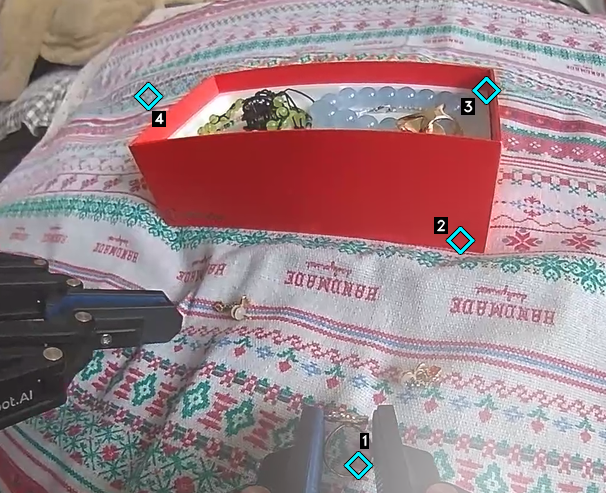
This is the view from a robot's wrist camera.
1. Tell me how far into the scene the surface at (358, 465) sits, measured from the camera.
4.3 inches
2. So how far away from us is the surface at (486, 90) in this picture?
7.7 inches
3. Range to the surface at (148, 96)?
16.2 inches
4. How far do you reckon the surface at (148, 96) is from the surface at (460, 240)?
15.4 inches
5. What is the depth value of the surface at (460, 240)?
6.6 inches
